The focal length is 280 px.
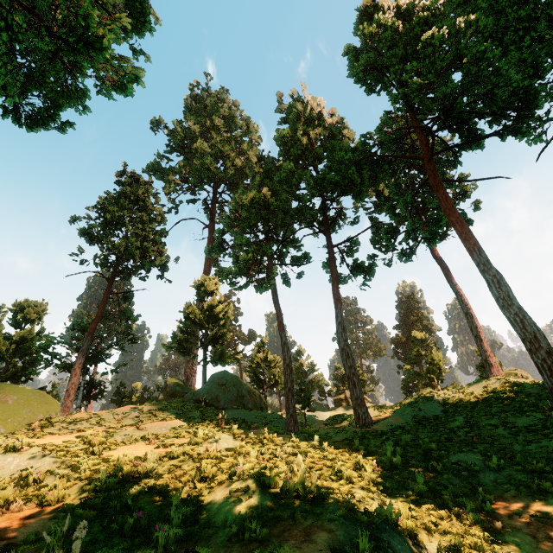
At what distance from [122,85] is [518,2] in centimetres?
2473

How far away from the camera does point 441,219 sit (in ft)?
57.0

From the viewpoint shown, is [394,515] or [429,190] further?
[429,190]

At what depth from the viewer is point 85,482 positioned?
7.30m

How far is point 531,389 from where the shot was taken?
15.8 metres

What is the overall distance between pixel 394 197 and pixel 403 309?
45570 mm

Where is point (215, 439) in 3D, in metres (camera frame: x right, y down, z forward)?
(-2.25, 6.03, 10.23)

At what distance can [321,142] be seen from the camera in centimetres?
2327

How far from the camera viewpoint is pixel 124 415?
1698cm

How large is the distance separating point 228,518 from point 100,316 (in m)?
28.3

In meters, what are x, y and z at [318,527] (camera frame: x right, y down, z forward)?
(0.72, 4.31, 4.75)

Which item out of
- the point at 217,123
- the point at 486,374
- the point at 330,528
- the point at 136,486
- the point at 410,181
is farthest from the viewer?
the point at 217,123

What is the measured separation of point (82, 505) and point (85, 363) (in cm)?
2732

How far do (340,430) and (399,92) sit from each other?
19.0 metres

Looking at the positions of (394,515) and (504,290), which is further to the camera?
(504,290)

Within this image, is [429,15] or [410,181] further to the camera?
[410,181]

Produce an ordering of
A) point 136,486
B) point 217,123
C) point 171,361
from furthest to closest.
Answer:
point 171,361, point 217,123, point 136,486

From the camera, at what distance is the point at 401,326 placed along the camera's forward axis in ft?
195

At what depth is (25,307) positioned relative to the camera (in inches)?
1299

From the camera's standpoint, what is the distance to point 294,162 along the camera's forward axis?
2272cm

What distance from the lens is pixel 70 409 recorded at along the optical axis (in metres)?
23.0

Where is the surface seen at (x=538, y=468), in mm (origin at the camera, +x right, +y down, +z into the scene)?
(7980, 5850, 8414)

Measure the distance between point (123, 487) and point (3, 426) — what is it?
41.2ft
